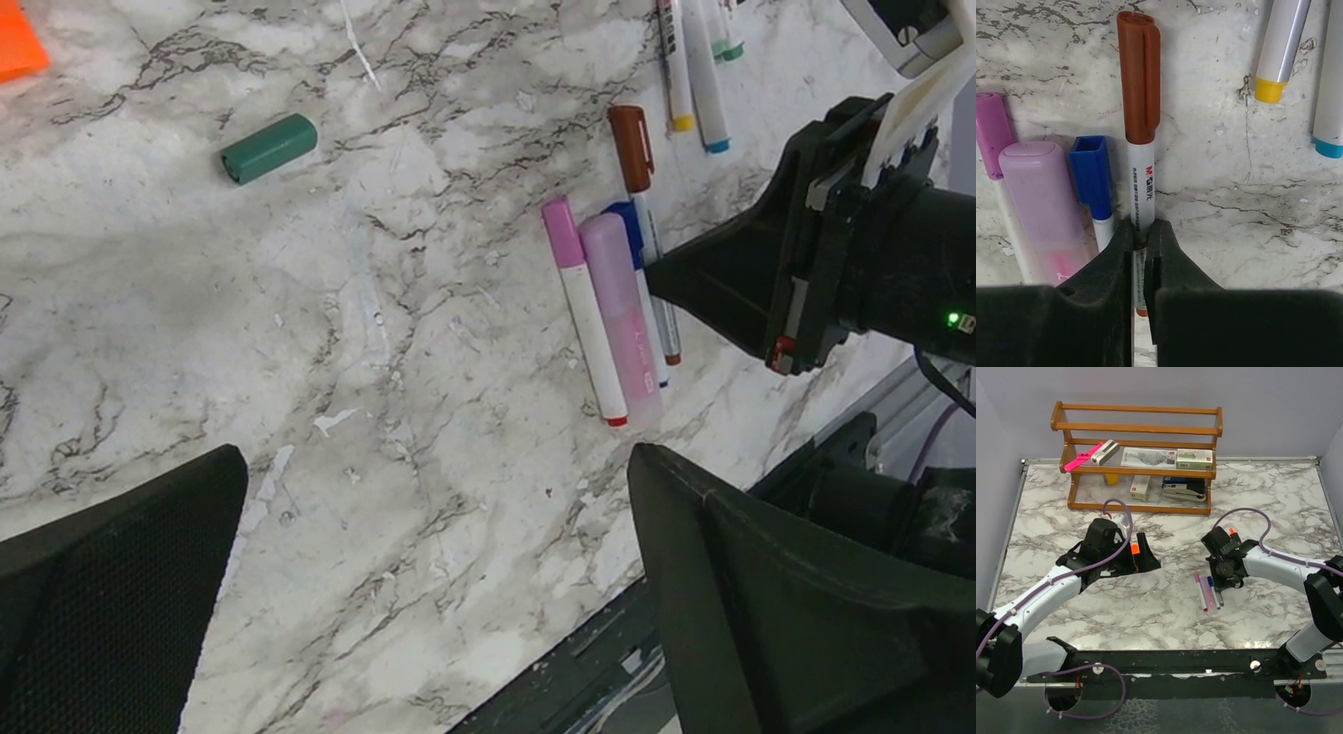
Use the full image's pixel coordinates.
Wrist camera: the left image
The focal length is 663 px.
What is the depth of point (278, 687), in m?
0.259
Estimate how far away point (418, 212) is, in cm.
26.0
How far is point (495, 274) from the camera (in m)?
0.290
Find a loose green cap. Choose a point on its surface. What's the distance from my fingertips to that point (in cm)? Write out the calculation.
Where the fingertips would meet: at (436, 457), depth ≈ 14.9 cm
Loose green cap: at (271, 148), depth ≈ 21.2 cm
Ahead = object depth - fingertip depth = 21.2 - 14.9 = 6.3 cm
Right of the fingertips ≈ -5.6 cm
Down from the fingertips ≈ -9.1 cm
Distance = √(ahead² + right² + down²) = √(6.3² + (-5.6)² + (-9.1)²) = 12.4 cm
